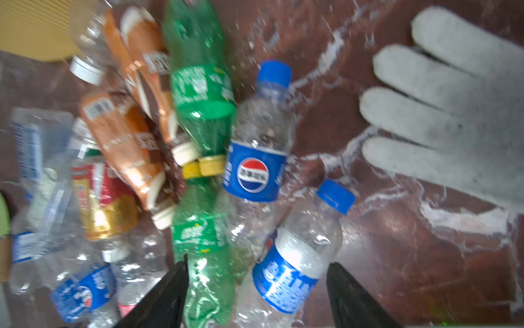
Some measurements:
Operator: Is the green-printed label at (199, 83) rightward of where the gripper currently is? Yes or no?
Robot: no
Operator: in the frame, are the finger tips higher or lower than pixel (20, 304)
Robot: higher
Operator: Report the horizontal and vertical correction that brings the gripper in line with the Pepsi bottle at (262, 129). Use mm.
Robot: right by 8 mm; up by 44 mm
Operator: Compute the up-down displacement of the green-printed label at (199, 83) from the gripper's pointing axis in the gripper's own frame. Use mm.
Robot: up by 74 mm
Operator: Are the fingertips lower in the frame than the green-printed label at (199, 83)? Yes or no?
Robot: yes
